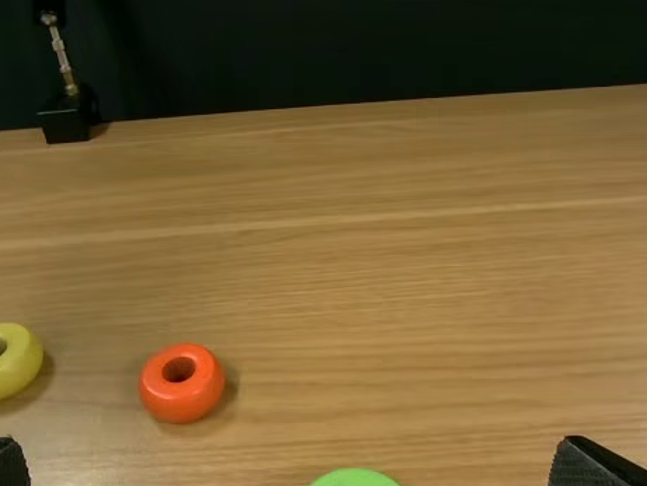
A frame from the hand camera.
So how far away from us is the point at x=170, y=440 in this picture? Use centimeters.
25.9 centimeters.
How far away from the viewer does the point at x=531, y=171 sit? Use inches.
18.6 inches.
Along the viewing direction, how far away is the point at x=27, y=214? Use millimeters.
441 millimeters.
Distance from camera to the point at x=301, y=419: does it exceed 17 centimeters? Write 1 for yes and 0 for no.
1
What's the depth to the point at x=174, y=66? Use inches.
26.5 inches.
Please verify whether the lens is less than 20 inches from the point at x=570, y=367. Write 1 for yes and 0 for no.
1
